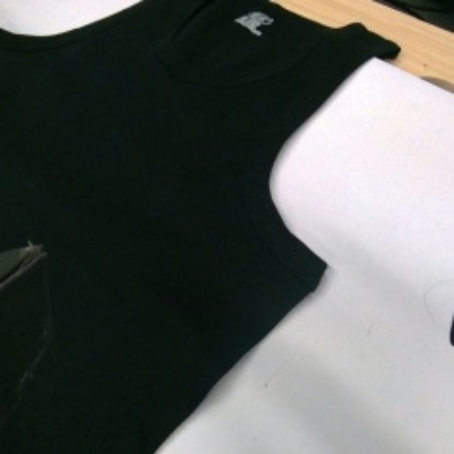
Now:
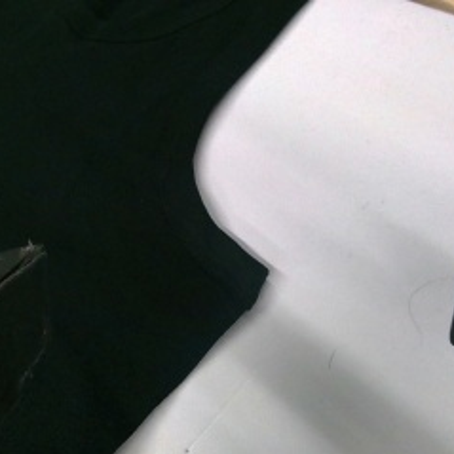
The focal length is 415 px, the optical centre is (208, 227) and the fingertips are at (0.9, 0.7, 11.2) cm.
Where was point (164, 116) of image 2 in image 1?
[246, 147]
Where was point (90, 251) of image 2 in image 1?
[191, 240]
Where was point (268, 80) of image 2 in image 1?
[323, 129]
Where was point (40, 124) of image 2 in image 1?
[146, 142]
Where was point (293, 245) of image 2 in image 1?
[344, 250]
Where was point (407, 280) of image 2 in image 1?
[424, 281]
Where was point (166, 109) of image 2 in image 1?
[247, 141]
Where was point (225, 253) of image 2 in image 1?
[294, 250]
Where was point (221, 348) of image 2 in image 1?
[290, 318]
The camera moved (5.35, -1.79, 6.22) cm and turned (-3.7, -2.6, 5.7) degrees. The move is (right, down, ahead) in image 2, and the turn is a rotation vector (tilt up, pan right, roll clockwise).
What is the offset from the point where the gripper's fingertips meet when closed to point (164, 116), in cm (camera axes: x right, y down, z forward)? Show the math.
Match in image 1: (246, 147)
Lens distortion: small
Without the rotation = (246, 147) rotated by (3.7, 2.6, -5.7) degrees = (256, 114)
Shift in x = 256 - 164 = 92 px
Pixels from centre = 256 - 208 = 48 px
Depth = (focal length × move right - pixels from centre × move ahead) / shift = (415 × 5.35 - 48 × 6.22) / 92 = (2220.25 - 298.56) / 92 = 1921.69 / 92 = 20.9 cm
Right of the camera = (x - centre x) × depth / focal length = (164 - 208) × 20.9 / 415 = -2.2 cm
Down from the camera = (y - centre y) × depth / focal length = (116 - 227) × 20.9 / 415 = -5.6 cm
Offset = (right, down, depth) - fingertips = (-2.2, -5.6, 20.9) - (0.9, 0.7, 11.2) = (-3.1, -6.3, 9.7) cm
Between the fingers? no
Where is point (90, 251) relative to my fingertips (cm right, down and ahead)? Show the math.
Match in image 1: (191, 240)
Lens distortion: small
Without the rotation = (191, 240) rotated by (3.7, 2.6, -5.7) degrees = (210, 214)
Shift in x = 210 - 90 = 120 px
Pixels from centre = 210 - 208 = 2 px
Depth = (focal length × move right - pixels from centre × move ahead) / shift = (415 × 5.35 - 2 × 6.22) / 120 = (2220.25 - 12.44) / 120 = 2207.81 / 120 = 18.4 cm
Right of the camera = (x - centre x) × depth / focal length = (90 - 208) × 18.4 / 415 = -5.2 cm
Down from the camera = (y - centre y) × depth / focal length = (251 - 227) × 18.4 / 415 = 1.1 cm
Offset = (right, down, depth) - fingertips = (-5.2, 1.1, 18.4) - (0.9, 0.7, 11.2) = (-6.1, 0.4, 7.2) cm
Between the fingers? no
